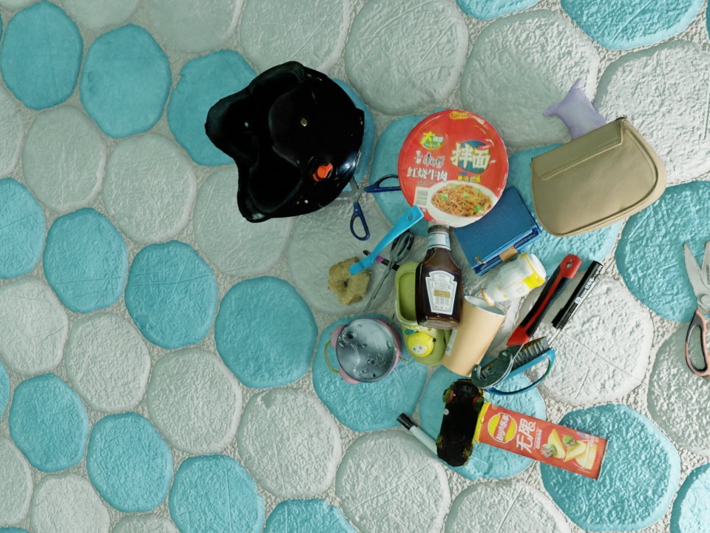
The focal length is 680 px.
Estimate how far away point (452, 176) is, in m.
1.12
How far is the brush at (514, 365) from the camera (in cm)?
114.9
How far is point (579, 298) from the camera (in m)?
1.12
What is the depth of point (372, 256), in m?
1.18
